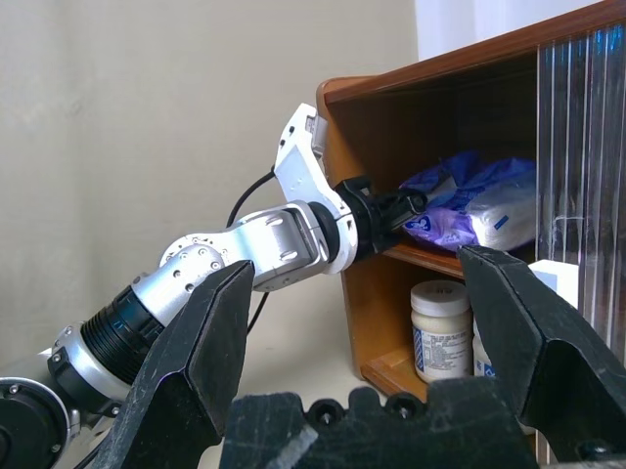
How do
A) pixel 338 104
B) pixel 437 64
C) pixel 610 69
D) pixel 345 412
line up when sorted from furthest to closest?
pixel 338 104 → pixel 437 64 → pixel 610 69 → pixel 345 412

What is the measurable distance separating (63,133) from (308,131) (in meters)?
0.494

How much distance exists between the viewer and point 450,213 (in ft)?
0.946

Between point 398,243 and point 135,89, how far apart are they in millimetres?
533

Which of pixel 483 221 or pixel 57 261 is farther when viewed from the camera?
pixel 57 261

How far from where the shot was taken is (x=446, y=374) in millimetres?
350

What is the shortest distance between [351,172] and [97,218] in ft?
1.559

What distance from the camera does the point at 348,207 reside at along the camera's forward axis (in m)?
0.280

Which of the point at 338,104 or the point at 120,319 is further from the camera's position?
the point at 338,104

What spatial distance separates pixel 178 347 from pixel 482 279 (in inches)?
2.80

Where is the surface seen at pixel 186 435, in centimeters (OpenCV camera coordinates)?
(-2.3, 3.7, 7.1)

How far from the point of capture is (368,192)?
307mm

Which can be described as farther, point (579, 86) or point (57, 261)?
point (57, 261)

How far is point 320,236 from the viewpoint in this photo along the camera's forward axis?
0.265 metres

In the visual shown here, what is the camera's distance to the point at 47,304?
628 millimetres

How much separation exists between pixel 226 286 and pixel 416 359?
0.332 meters

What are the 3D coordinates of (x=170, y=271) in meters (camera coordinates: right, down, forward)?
(-0.087, 0.022, 0.242)

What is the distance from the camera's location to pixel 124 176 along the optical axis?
0.645 meters

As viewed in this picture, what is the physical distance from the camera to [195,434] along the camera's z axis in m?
0.073

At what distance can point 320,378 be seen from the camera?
0.438 meters

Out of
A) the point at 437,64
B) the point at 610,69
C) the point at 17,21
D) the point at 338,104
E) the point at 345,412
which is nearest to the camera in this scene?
the point at 345,412

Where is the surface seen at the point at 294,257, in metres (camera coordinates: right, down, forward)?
(-0.009, 0.015, 0.255)

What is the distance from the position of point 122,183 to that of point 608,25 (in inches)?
25.66
